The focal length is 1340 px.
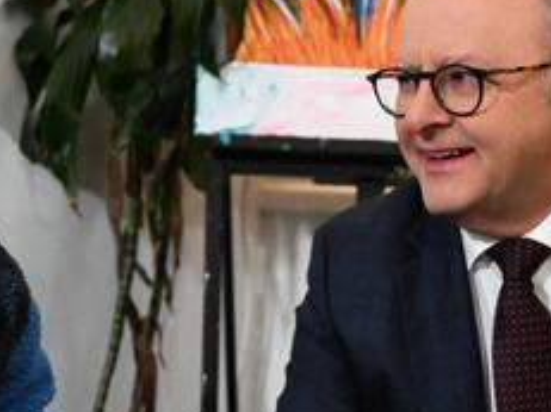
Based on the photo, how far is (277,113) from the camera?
242 centimetres

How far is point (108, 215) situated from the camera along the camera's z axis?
2.78 m

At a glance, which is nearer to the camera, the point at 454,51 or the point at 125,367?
the point at 454,51

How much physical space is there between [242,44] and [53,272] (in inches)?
24.9

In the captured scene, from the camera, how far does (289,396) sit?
5.08 ft

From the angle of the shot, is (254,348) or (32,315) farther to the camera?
(254,348)

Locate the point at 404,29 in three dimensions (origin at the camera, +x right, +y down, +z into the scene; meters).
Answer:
(0.15, -0.21, 1.63)

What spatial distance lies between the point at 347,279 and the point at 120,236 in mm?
1134

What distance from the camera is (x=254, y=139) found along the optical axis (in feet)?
7.90

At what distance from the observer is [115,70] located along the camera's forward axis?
2388mm

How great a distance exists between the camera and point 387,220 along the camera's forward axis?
162cm

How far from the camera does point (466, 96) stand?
1573 mm

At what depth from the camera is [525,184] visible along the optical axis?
61.7 inches

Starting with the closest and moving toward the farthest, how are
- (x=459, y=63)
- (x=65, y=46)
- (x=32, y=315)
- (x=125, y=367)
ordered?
(x=32, y=315)
(x=459, y=63)
(x=65, y=46)
(x=125, y=367)

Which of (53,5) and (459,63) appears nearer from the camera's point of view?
(459,63)

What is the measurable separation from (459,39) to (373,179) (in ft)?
2.86

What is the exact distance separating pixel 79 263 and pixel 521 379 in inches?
57.1

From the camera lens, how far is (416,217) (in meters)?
1.63

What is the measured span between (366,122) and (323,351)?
93cm

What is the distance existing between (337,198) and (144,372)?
629 mm

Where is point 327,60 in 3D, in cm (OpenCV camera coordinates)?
(9, -26, 247)

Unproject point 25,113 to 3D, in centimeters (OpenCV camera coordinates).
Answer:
(-49, -18, 260)

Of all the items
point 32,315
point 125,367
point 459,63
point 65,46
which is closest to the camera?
point 32,315
